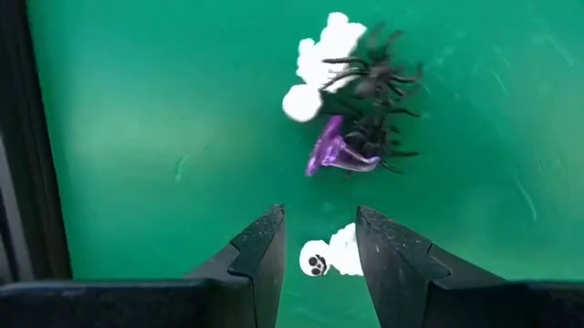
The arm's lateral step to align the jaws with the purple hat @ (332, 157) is 0.3 centimeters to the right.
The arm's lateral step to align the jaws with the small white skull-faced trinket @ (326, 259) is 0.3 centimeters to the right.
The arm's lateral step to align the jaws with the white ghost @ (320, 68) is 0.2 centimeters to the left.
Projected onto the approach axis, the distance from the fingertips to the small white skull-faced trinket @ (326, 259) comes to 0.8 centimeters.
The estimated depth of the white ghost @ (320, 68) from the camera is 9.4 centimeters.
